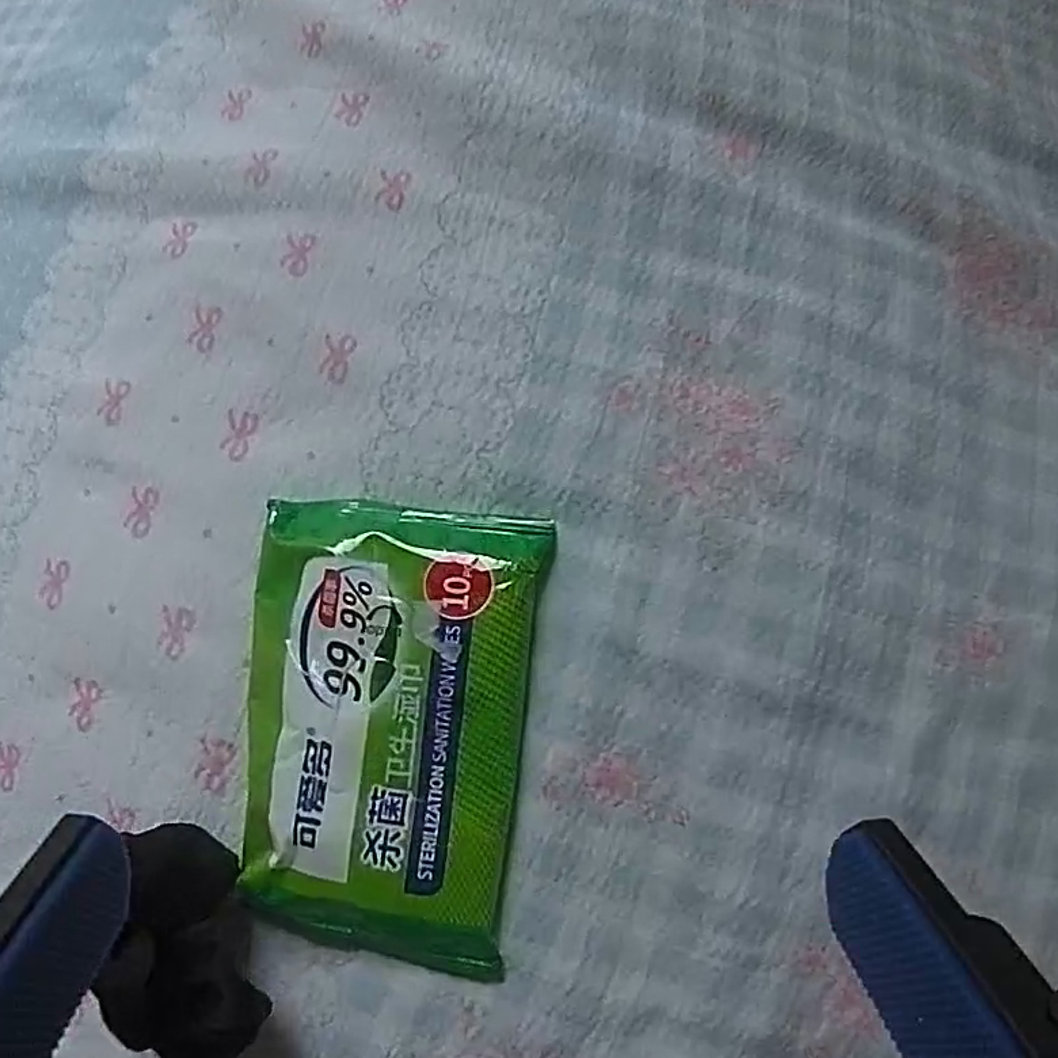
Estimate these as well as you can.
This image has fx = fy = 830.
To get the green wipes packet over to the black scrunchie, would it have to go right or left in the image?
Left

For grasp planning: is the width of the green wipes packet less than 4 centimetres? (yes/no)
No

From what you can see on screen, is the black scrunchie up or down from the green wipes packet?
Down

